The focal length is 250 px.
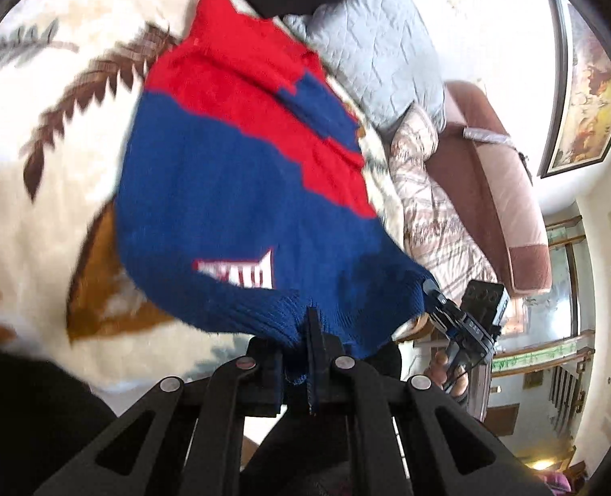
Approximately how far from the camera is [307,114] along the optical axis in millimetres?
311

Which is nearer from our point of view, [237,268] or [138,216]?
[138,216]

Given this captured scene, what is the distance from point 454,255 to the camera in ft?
2.026

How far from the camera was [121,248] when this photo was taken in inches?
4.50

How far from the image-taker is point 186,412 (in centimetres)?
5.8

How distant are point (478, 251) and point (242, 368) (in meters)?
0.820

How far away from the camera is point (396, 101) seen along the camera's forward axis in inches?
24.17

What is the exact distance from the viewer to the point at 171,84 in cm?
15.6

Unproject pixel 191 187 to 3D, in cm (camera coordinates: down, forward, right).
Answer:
(-4.4, 16.1, -8.2)

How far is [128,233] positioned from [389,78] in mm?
716

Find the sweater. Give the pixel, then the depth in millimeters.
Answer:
(242, 196), 195 millimeters

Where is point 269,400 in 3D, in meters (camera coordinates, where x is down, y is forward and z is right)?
(0.047, 0.065, -0.011)

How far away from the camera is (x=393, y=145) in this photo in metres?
0.674

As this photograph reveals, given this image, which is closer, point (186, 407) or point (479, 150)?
point (186, 407)

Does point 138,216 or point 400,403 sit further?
point 138,216

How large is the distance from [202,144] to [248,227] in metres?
0.079

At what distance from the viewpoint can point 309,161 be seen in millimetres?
302

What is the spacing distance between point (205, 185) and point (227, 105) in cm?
10.0
